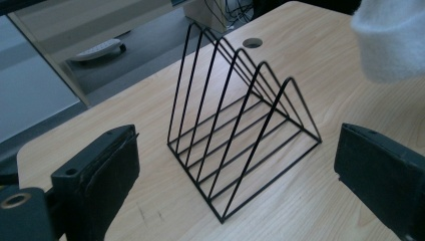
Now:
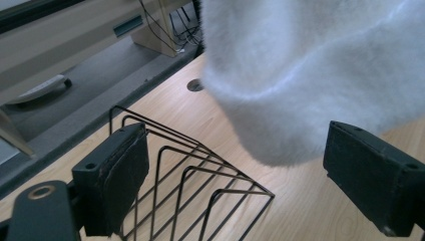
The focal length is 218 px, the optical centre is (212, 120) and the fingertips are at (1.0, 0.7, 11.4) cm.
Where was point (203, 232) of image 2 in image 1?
[250, 160]
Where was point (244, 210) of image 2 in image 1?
[289, 149]
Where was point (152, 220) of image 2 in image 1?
[208, 141]
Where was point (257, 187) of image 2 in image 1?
[305, 132]
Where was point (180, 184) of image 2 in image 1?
[238, 115]
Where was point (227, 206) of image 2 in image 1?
[274, 143]
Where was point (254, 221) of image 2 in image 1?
[298, 159]
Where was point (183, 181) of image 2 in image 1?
[241, 113]
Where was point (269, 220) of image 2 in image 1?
[313, 160]
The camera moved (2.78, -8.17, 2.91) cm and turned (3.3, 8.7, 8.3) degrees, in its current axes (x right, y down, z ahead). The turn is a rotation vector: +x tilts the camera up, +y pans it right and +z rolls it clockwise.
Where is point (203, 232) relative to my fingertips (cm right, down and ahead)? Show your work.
Match in image 1: (250, 160)
Lens distortion: small
Without the rotation = (250, 160) rotated by (-3.3, -8.7, -8.3) degrees = (223, 169)
Disparity in y = 169 − 232 = -63 px
Pixels from centre = 169 − 120 = 49 px
Depth = (focal length × move down − pixels from centre × move ahead) ÷ disparity = (218 × (-8.17) − 49 × 2.91) ÷ (-63) = (-1781.06 − 142.59) ÷ (-63) = -1923.65 ÷ (-63) = 30.5 cm
Right of the camera = (x − centre x) × depth ÷ focal length = (203 − 212) × 30.5 ÷ 218 = -1.3 cm
Down from the camera = (y − centre y) × depth ÷ focal length = (232 − 120) × 30.5 ÷ 218 = 15.7 cm
Offset = (right, down, depth) − fingertips = (-1.3, 15.7, 30.5) − (1.0, 0.7, 11.4) = (-2.3, 15.0, 19.1) cm
Between the fingers? no
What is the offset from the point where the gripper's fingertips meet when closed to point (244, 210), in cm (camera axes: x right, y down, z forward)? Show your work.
Match in image 1: (289, 149)
Lens distortion: small
Without the rotation = (289, 149) rotated by (-3.3, -8.7, -8.3) degrees = (258, 152)
Disparity in y = 152 − 210 = -58 px
Pixels from centre = 152 − 120 = 32 px
Depth = (focal length × move down − pixels from centre × move ahead) ÷ disparity = (218 × (-8.17) − 32 × 2.91) ÷ (-58) = (-1781.06 − 93.12) ÷ (-58) = -1874.18 ÷ (-58) = 32.3 cm
Right of the camera = (x − centre x) × depth ÷ focal length = (244 − 212) × 32.3 ÷ 218 = 4.7 cm
Down from the camera = (y − centre y) × depth ÷ focal length = (210 − 120) × 32.3 ÷ 218 = 13.3 cm
Offset = (right, down, depth) − fingertips = (4.7, 13.3, 32.3) − (1.0, 0.7, 11.4) = (3.7, 12.6, 20.9) cm
Between the fingers? no
